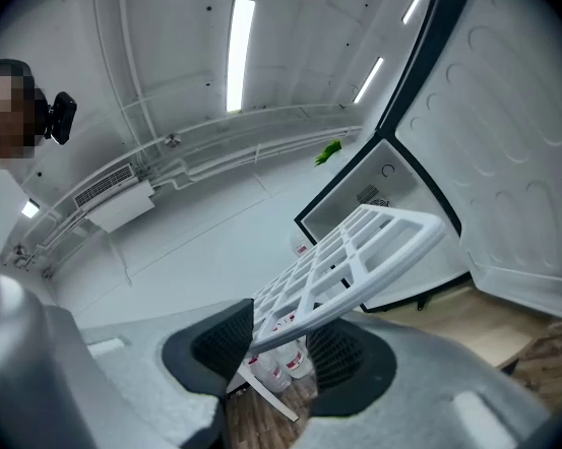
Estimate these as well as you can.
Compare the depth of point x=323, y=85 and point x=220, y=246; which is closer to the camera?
point x=220, y=246

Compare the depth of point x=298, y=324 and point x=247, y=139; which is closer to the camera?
point x=298, y=324

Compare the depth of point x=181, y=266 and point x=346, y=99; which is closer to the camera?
point x=181, y=266

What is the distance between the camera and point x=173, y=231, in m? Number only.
2.15

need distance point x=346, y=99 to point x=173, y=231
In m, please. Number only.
5.52

